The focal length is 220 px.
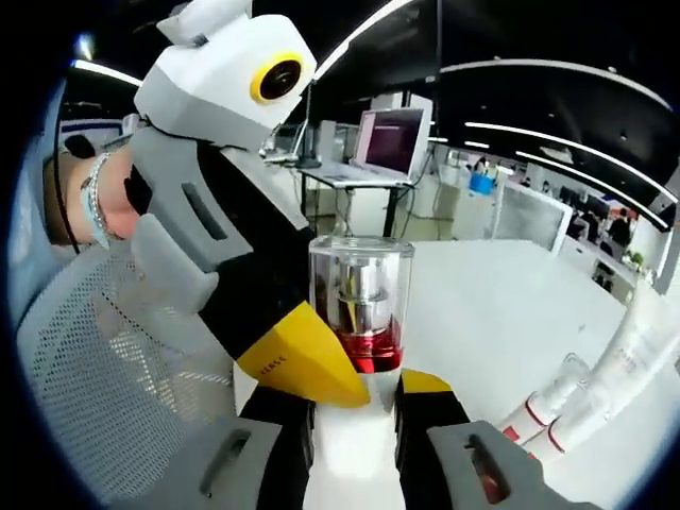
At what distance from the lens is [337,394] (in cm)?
6.4

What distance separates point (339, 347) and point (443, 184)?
11.750ft

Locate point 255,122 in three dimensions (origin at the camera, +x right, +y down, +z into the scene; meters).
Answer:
(-0.049, -0.071, 0.086)

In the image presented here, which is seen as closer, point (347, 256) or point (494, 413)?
point (347, 256)

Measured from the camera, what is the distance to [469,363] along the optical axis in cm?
22.7

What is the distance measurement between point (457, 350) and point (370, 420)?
0.211m

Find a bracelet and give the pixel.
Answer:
(89, 196)

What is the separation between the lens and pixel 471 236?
2.646 m

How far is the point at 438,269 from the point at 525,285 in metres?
0.241

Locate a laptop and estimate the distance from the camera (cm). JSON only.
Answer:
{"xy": [392, 139], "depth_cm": 64.6}

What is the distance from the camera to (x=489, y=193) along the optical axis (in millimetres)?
2459

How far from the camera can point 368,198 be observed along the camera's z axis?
191.9 centimetres

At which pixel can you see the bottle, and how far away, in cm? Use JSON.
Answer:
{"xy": [358, 319], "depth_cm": 8.0}

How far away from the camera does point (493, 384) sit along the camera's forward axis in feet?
0.647

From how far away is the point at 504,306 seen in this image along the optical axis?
341mm

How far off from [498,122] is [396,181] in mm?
4764

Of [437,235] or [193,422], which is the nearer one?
[193,422]

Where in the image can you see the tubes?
(595, 393)

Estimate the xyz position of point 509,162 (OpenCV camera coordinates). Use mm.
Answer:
(3493, -2354, 3778)

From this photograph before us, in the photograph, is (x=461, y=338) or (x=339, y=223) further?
(x=339, y=223)

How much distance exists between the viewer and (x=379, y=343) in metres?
0.082
